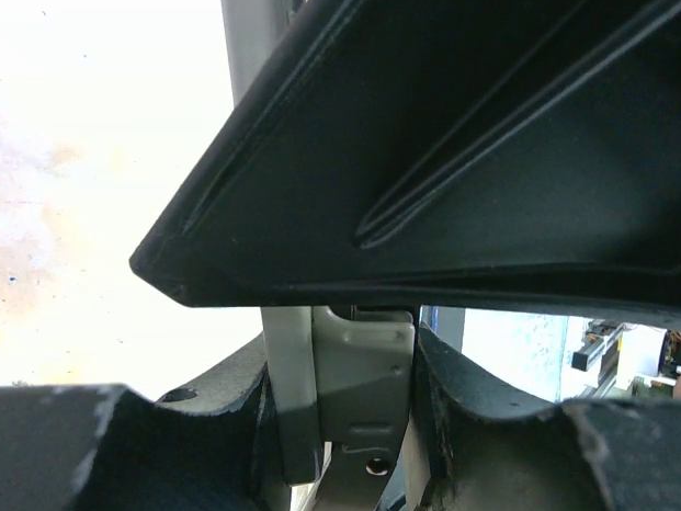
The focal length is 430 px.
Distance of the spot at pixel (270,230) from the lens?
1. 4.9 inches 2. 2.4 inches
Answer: 2
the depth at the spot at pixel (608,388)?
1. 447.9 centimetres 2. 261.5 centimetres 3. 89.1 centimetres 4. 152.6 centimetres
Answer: 3
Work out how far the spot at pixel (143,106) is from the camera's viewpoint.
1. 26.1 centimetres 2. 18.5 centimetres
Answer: 2
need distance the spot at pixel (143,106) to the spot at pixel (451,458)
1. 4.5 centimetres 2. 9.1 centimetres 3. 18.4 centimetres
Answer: 3
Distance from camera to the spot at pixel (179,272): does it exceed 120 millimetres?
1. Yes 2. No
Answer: 2
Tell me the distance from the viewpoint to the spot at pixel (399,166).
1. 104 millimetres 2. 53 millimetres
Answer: 2
